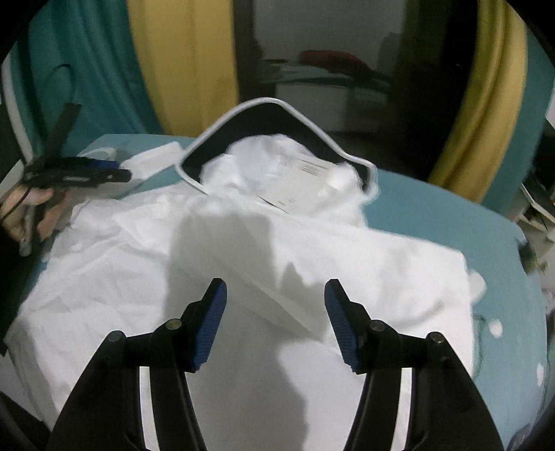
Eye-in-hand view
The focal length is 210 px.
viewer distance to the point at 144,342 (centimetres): 6.7
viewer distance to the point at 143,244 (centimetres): 21.4
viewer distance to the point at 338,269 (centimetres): 19.3
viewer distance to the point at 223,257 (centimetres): 20.5
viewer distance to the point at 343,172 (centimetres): 24.6
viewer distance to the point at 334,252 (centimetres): 20.4
